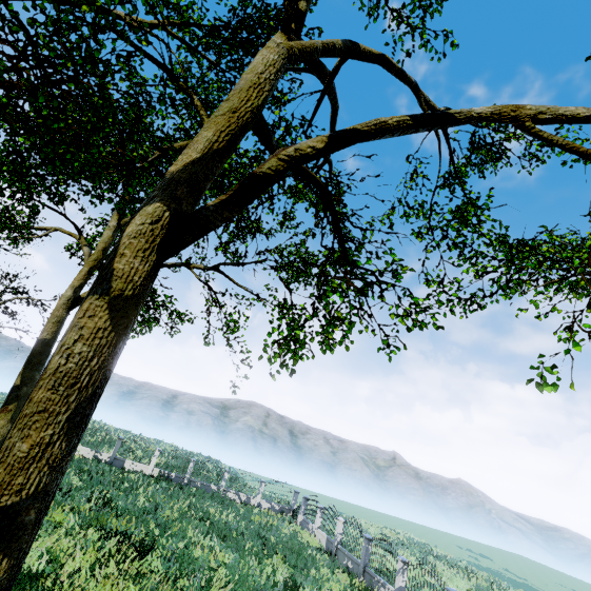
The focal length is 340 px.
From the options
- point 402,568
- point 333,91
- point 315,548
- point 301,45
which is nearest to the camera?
point 301,45

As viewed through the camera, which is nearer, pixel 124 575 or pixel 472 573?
pixel 124 575

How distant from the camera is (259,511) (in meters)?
27.7

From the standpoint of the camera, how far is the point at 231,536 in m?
18.2

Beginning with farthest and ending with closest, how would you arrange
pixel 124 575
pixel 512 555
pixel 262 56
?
pixel 512 555, pixel 124 575, pixel 262 56

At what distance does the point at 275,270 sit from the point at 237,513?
653 inches

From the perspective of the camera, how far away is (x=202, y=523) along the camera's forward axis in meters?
19.0

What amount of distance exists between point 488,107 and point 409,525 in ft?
234

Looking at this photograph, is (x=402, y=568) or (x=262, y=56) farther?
(x=402, y=568)

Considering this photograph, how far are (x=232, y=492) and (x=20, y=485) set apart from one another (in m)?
28.6

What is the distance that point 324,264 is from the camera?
881 centimetres

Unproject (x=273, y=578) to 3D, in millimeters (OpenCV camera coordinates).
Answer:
(-875, 11008, 13723)

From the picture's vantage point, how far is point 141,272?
16.0 ft

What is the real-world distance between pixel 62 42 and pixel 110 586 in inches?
545

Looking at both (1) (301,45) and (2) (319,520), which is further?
(2) (319,520)

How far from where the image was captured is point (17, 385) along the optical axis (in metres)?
19.0

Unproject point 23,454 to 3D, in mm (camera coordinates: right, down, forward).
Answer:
(-3166, 1835, 3992)

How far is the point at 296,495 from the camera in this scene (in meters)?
30.2

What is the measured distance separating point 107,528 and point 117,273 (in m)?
15.1

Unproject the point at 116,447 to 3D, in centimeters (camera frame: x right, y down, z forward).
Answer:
(-1404, 1176, 2688)

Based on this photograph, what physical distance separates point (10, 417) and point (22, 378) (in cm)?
205

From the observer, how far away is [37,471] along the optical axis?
407cm

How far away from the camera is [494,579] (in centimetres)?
3113
